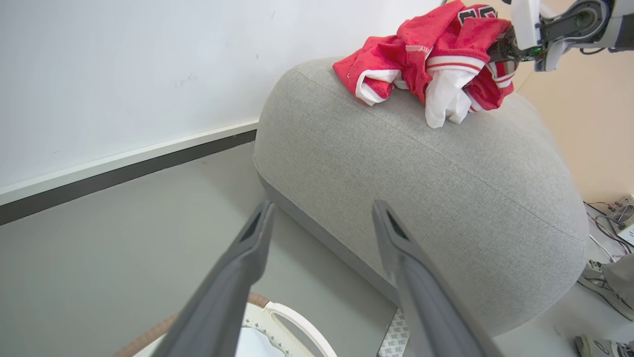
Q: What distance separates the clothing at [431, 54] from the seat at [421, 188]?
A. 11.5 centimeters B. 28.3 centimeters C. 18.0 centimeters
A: C
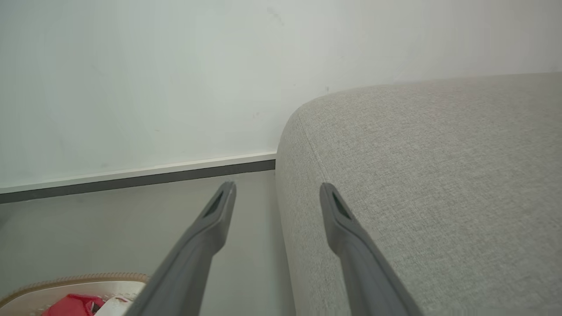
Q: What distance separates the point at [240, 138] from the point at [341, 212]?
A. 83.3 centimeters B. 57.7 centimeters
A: B
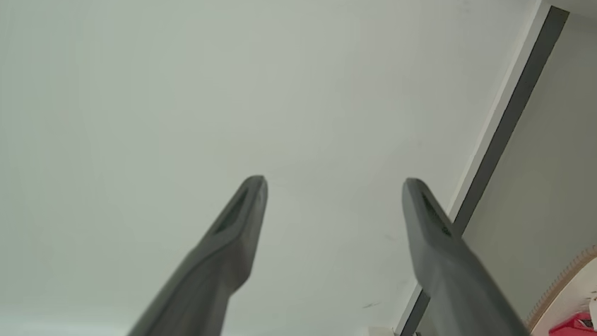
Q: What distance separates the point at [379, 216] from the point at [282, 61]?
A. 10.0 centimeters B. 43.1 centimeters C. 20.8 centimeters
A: B
